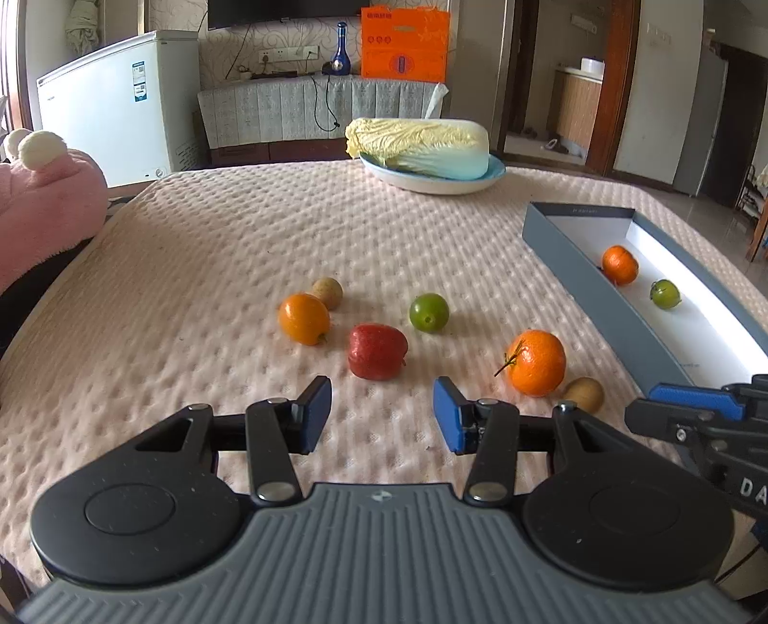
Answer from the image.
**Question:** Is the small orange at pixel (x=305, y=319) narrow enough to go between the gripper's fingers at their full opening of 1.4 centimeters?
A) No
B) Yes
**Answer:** A

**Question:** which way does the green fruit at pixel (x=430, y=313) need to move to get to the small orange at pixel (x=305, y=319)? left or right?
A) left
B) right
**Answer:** A

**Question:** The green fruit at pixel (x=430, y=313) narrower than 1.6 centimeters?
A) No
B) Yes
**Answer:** A

